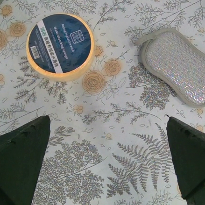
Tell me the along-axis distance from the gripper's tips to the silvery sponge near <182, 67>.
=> 170 millimetres
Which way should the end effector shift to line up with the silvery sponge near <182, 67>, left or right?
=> right
